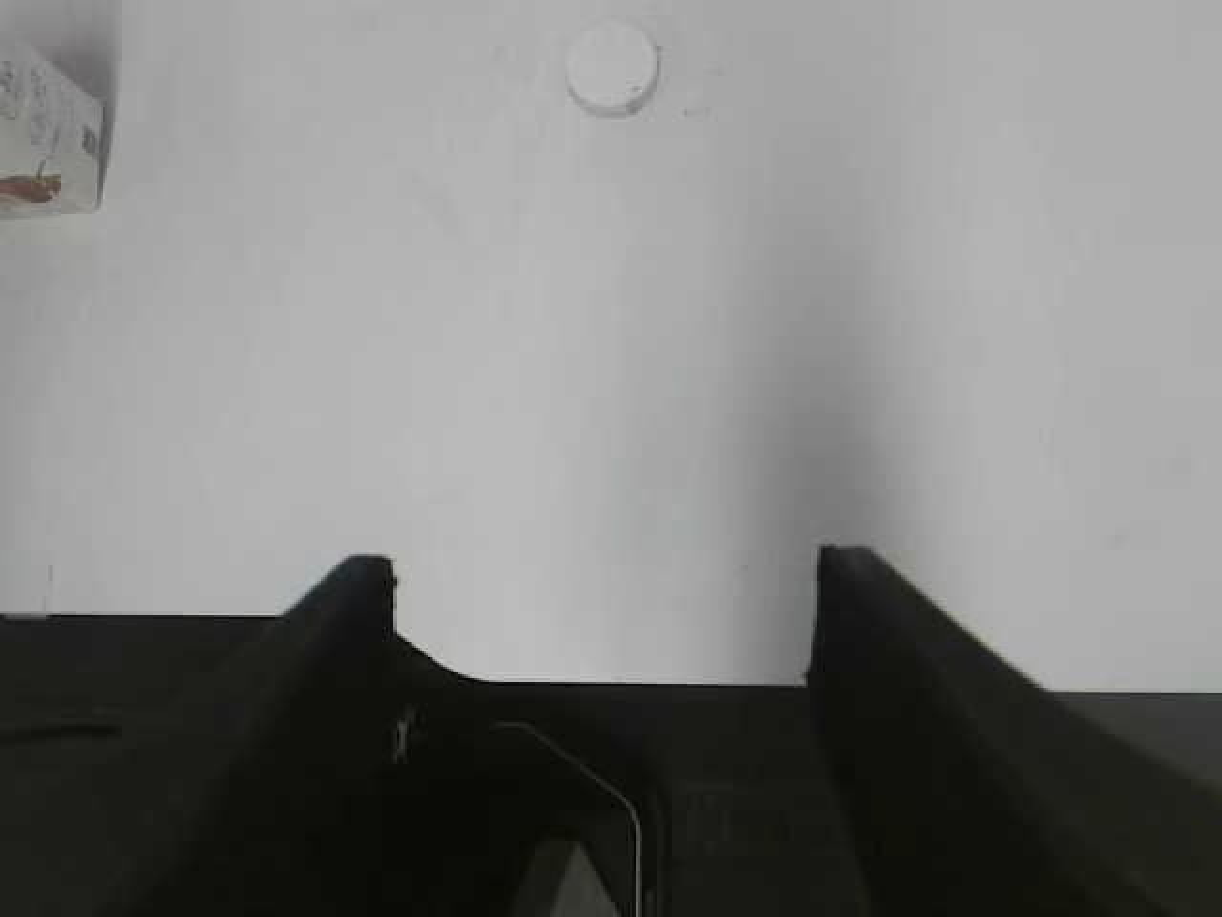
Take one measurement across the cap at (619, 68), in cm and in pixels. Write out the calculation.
Real size ≈ 4.0 cm
Edges: (566, 68), (659, 68)
Apparent size = 659 - 566 = 93 px
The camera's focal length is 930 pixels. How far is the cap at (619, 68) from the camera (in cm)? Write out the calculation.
Depth = focal length × real size / apparent size = 930 × 4.0 / 93 = 40.0 cm
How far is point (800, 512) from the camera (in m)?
0.364
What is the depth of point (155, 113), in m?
0.421
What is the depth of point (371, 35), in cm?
41.4
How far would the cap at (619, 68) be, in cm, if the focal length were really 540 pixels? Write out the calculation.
Depth = focal length × real size / apparent size = 540 × 4.0 / 93 = 23.2 cm
